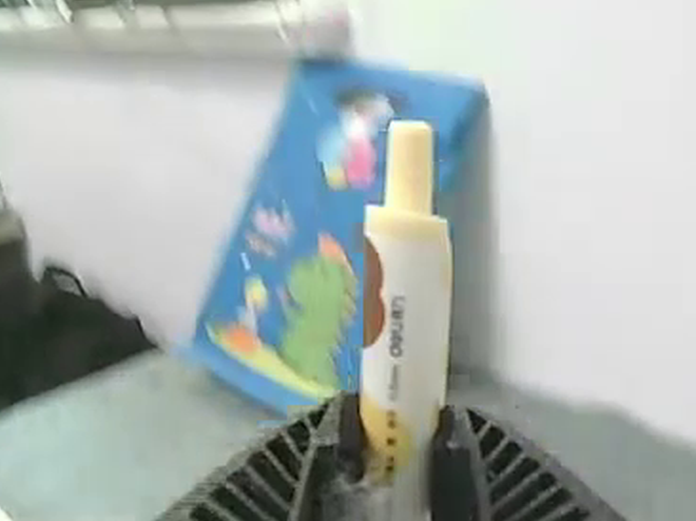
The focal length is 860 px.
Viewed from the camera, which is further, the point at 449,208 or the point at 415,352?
the point at 449,208

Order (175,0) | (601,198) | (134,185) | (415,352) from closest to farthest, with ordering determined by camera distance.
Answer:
1. (415,352)
2. (601,198)
3. (175,0)
4. (134,185)

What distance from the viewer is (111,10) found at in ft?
3.17

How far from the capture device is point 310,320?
652 mm

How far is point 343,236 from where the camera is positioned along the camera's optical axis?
25.74 inches

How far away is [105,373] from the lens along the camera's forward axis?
106.0 centimetres

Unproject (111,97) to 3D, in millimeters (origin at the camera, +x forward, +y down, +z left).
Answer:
(1048, -190, 274)

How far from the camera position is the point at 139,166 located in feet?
3.43

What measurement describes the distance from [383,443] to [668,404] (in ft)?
1.61

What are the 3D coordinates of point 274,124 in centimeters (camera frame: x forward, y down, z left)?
(74.9, -11.7, 6.2)

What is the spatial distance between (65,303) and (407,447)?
1.05m

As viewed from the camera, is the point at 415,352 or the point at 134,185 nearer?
the point at 415,352

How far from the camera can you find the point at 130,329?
1132 mm

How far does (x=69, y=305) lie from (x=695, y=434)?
805mm

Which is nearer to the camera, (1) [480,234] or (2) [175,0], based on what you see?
(1) [480,234]

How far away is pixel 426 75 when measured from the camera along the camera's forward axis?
64.9 centimetres

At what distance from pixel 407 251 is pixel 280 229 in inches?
22.88

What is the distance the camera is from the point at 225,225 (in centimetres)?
94.4

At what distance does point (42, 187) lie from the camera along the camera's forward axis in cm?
127.4

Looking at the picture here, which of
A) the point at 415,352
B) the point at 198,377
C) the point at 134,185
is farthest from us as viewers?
the point at 134,185

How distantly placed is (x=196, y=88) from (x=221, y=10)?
0.11 meters

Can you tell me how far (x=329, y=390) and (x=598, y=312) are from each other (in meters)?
0.20

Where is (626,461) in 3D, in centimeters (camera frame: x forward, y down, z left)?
(54.1, 13.1, -18.0)
